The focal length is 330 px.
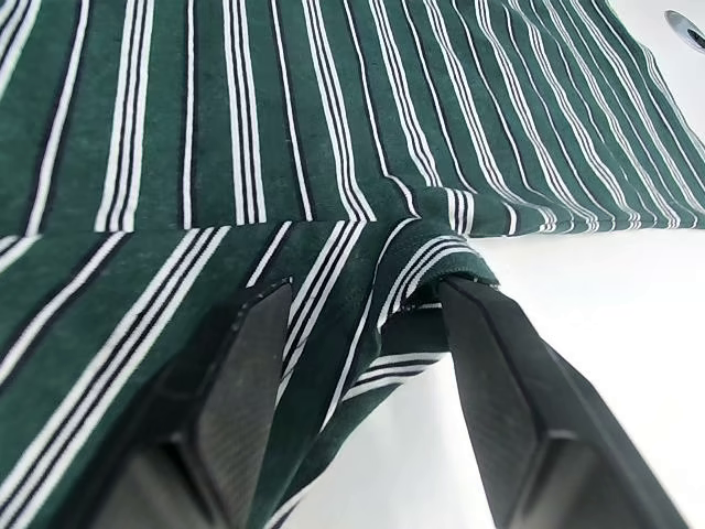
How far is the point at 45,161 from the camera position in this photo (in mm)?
106

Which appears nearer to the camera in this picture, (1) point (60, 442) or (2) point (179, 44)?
(1) point (60, 442)

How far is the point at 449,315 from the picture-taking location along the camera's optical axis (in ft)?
0.286

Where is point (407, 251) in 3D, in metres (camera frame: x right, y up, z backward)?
(0.016, 0.009, -0.108)

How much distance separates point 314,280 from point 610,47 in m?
0.345

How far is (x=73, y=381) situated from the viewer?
0.094 m

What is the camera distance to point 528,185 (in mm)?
178

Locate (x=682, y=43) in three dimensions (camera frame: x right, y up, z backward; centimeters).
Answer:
(34.5, 24.9, -33.9)

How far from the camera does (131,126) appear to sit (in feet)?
0.385

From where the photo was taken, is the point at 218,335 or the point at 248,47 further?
the point at 248,47

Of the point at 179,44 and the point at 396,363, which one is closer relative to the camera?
the point at 396,363

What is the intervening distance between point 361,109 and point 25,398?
0.161m

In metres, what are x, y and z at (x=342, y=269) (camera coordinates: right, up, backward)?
(-0.005, 0.003, -0.113)

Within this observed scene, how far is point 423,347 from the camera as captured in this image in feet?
0.319

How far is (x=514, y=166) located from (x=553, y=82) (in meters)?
0.102

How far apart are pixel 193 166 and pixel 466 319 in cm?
10.5

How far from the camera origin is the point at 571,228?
0.178 metres

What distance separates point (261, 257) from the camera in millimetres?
111

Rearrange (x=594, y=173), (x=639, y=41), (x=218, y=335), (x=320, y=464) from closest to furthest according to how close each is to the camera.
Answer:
(x=218, y=335)
(x=320, y=464)
(x=594, y=173)
(x=639, y=41)

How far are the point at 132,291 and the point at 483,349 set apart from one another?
0.323 feet

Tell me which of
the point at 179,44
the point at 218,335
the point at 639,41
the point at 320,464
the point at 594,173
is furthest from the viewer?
the point at 639,41

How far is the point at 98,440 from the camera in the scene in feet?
0.301

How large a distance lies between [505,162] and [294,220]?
125mm
